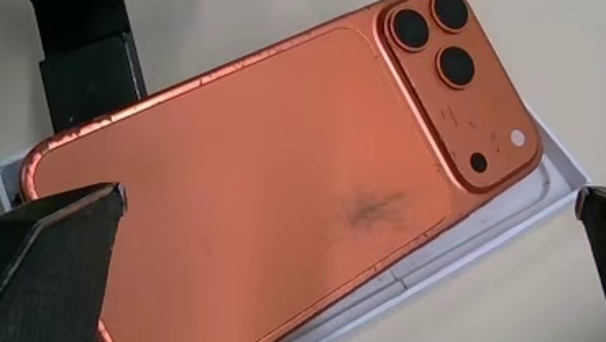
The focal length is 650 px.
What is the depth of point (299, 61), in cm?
21.6
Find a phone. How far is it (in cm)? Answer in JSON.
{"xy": [383, 97], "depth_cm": 22.1}
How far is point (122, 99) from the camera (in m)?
0.196
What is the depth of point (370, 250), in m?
0.204
